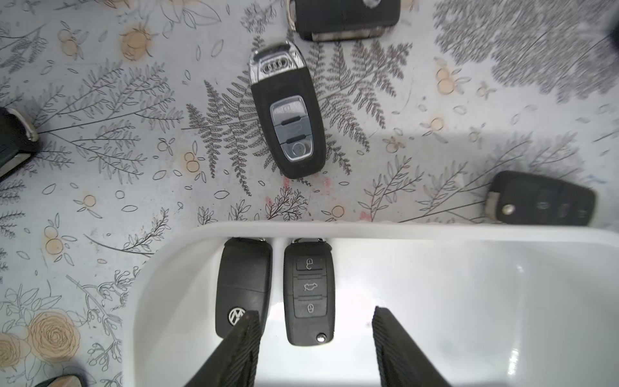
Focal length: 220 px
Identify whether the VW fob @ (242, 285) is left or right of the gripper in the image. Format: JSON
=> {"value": "left"}
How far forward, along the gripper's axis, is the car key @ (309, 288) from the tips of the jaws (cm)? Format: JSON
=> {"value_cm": 3.6}
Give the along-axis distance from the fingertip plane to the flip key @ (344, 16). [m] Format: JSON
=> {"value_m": 0.100}
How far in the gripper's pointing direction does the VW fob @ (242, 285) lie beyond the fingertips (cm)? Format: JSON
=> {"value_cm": 3.8}
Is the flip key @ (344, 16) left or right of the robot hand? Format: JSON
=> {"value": "right"}
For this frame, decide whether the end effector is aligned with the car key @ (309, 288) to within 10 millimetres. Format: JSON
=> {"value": false}
